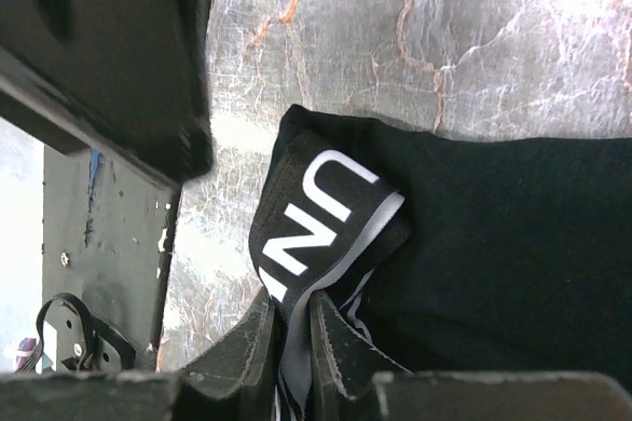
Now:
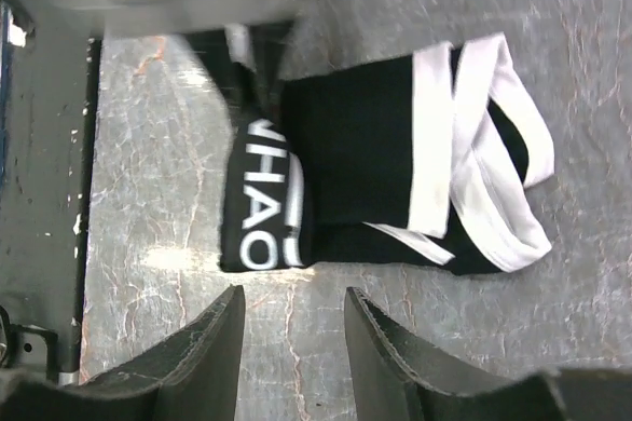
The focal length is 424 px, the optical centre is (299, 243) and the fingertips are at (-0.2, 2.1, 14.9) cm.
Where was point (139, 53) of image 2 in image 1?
[261, 9]
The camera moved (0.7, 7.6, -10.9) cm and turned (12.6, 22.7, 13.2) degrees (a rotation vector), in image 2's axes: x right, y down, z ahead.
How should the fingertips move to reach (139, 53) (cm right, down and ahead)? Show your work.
Match in image 1: (261, 9)
Lens distortion: small
Corrected for the turn = (261, 9) rotated by (-12.6, -22.7, -13.2) degrees = (41, 131)
Shift in x = 41 - 139 = -98 px
Pixels from centre = 41 - 299 = -258 px
Depth = (focal length * move right - pixels from centre * move ahead) / shift = (424 * 0.7 - (-258) * (-10.9)) / (-98) = (296.8 - 2812.2) / (-98) = -2515.4 / (-98) = 25.7 cm
Right of the camera ~ -9.8 cm
Down from the camera ~ -11.6 cm
Offset = (right, down, depth) - fingertips = (-9.8, -11.6, 25.7) - (-0.2, 2.1, 14.9) = (-9.6, -13.7, 10.8) cm
Between the fingers? no
